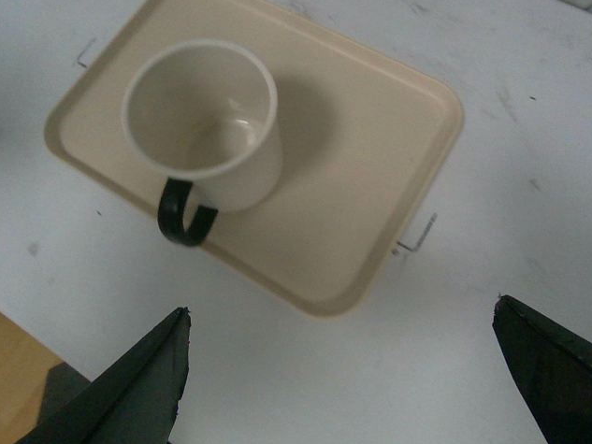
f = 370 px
**Of the spot at (127, 122) and the spot at (222, 121), which is a longer way from the camera?**
the spot at (222, 121)

**What depth would a depth sensor at the camera report for the spot at (526, 272) in cm? Roughly is fine.**
28 cm

**Given the spot at (14, 89) and the spot at (501, 261), return the one closer to the camera.**
the spot at (501, 261)

**Need depth of the spot at (422, 313) from the camera. I need it in cm. Roughly is fine.**
27 cm

**What's the z-distance of the spot at (571, 286) from the camera in cm? Roughly is fine.**
27 cm

